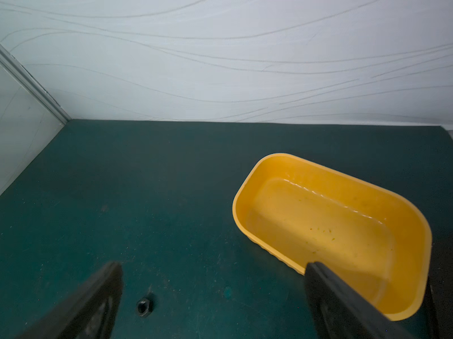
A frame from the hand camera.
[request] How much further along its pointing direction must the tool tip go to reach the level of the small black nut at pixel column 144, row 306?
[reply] Roughly 127 mm.
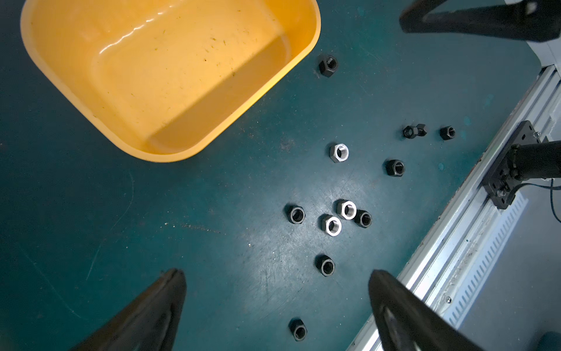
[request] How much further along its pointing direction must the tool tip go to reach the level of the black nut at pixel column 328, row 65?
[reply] Roughly 261 mm.
